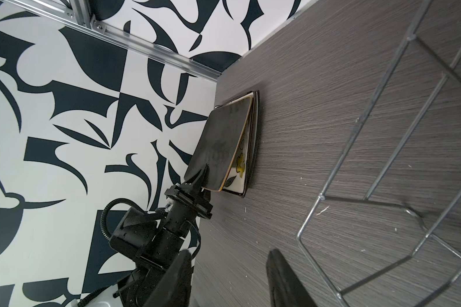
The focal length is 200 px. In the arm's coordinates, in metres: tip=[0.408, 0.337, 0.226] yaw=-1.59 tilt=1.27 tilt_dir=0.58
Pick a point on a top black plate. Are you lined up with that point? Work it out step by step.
Top black plate: at (217, 139)
Where the gripper would land if lowered vertically: (417, 250)
Gap right in the picture ≈ -0.287 m
Gap up in the picture ≈ 0.224 m
Picture right, in the arm's axes = (cos(yaw), sin(yaw)) = (cos(-1.59), sin(-1.59)) = (-0.019, -1.000)
Picture up, in the arm's axes = (-sin(yaw), cos(yaw)) = (1.000, -0.019)
Move = gap right * picture right + gap up * picture up = -0.287 * (-0.019, -1.000) + 0.224 * (1.000, -0.019) = (0.229, 0.283) m
Target = tip + move = (0.408, 0.337) + (0.229, 0.283) = (0.637, 0.620) m
Distance to move = sqrt(0.229^2 + 0.283^2) = 0.364 m
Lined up (within 0.02 m)? 0.364 >= 0.02, so no
